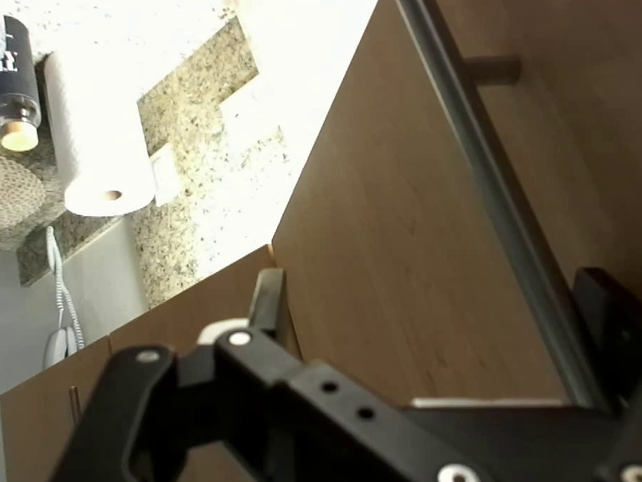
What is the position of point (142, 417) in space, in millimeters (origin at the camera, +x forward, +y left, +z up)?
(91, 31, -31)

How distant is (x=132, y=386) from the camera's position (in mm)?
99

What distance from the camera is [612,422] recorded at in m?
0.091

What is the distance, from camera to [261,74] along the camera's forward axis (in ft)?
2.947

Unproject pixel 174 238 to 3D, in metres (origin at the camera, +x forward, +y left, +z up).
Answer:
(1.068, 0.300, 0.006)

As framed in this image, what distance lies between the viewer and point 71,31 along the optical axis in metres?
0.934

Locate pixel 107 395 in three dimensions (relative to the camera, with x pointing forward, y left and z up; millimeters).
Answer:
(96, 39, -28)

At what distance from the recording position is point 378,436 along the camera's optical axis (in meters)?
0.079

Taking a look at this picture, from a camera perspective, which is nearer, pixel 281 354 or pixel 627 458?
pixel 627 458

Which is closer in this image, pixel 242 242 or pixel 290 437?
pixel 290 437

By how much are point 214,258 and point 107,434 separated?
0.920 meters

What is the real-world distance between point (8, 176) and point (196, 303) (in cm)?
73.9

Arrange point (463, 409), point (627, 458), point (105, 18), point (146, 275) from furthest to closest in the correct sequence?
point (146, 275) → point (105, 18) → point (463, 409) → point (627, 458)

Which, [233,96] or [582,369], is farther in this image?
[233,96]

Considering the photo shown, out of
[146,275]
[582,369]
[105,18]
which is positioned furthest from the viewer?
[146,275]

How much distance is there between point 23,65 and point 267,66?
398 mm

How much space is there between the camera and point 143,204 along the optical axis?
1.029m

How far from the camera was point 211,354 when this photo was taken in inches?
4.59

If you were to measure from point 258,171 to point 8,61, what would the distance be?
43.1cm

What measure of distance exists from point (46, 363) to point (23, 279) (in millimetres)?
305

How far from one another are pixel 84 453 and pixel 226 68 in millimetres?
1008

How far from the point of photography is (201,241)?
101.7 centimetres

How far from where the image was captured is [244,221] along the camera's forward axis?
95.5 centimetres
